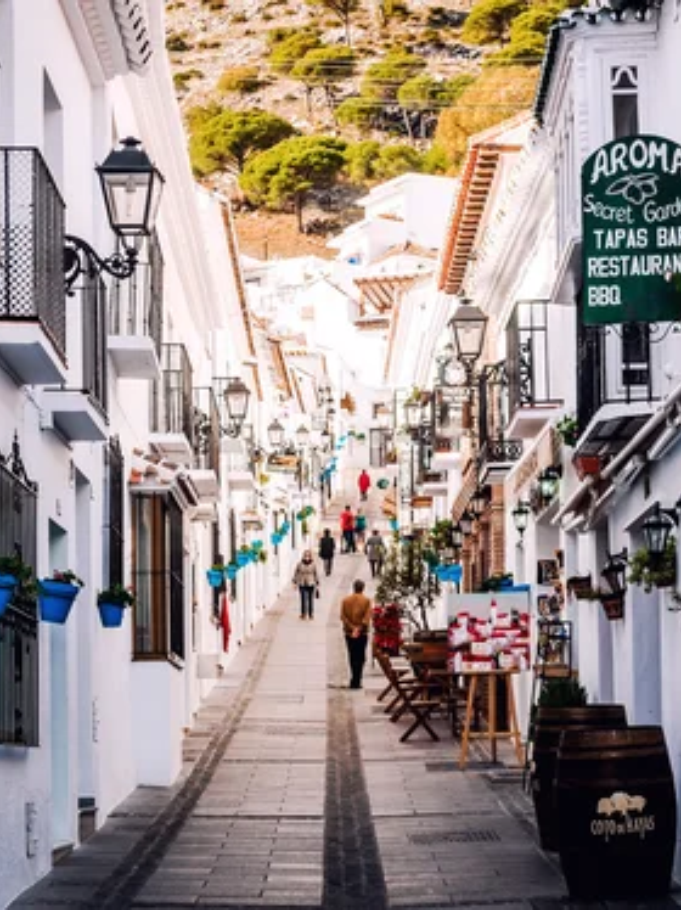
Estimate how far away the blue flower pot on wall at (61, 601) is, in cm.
1396.1
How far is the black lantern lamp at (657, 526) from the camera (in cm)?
1445.3
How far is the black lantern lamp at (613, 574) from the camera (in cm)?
1678.1
